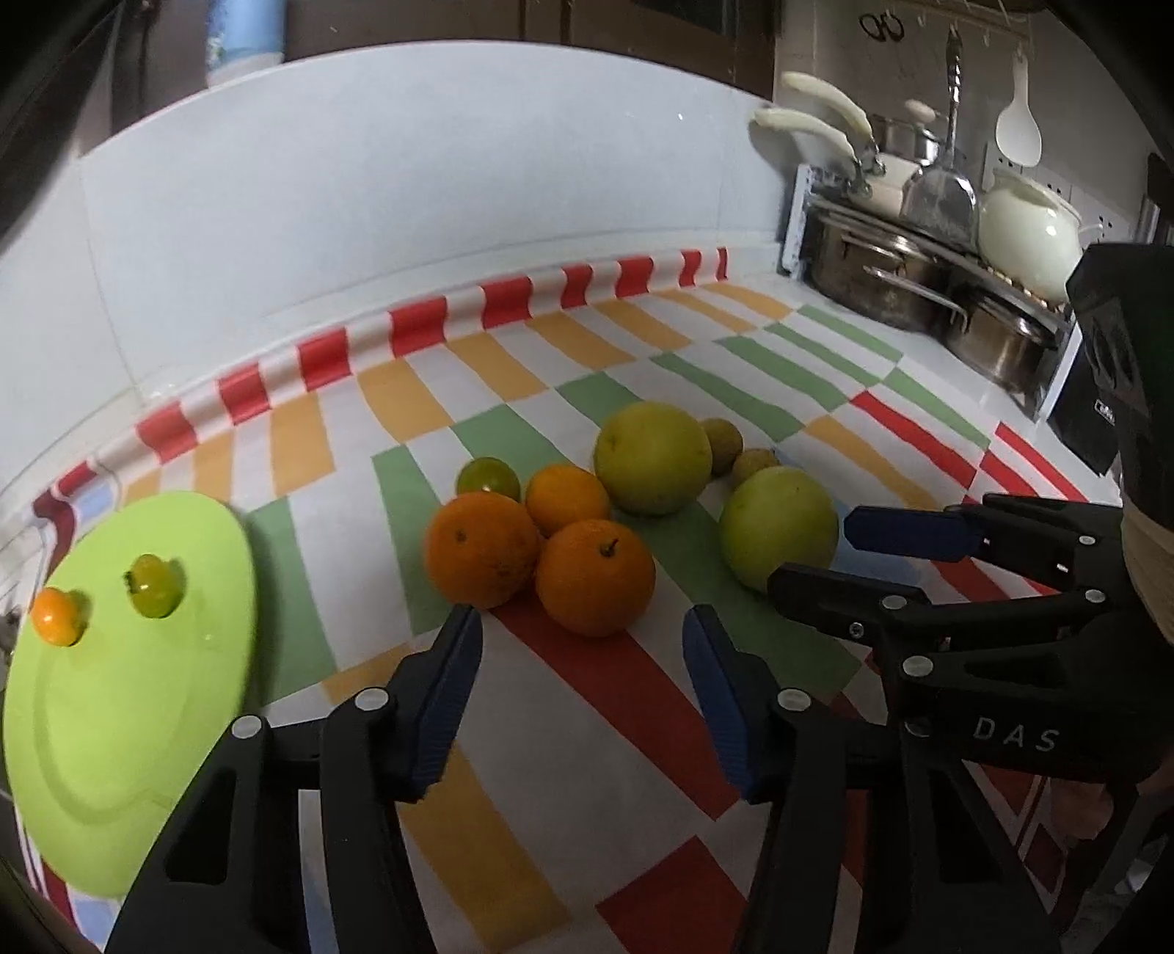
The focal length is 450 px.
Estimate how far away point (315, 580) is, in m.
0.17
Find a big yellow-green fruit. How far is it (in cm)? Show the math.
Position in the image: (654, 459)
Endpoints: (624, 408), (683, 506)
Span in pixels = √((683 - 624)² + (506 - 408)²) = 114 px
True span ≈ 4.7 cm
Distance from the camera = focal length · true span / span in pixels = 450 · 4.7 / 114 = 18.6 cm
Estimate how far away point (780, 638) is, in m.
0.15
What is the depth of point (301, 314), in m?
0.26
